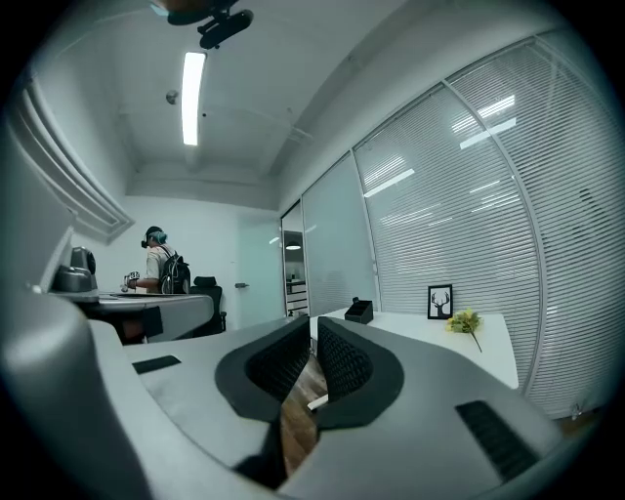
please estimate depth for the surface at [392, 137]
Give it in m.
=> About 0.981 meters.
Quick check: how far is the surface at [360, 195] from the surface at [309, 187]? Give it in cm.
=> Around 97.6 centimeters, point to point.
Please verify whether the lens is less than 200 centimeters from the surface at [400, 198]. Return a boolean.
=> true
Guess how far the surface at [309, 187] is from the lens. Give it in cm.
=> The surface at [309, 187] sits about 202.0 centimeters away.
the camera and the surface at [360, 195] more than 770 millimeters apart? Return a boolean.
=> true
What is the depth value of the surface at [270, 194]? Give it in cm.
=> The camera is 303.3 centimeters from the surface at [270, 194].
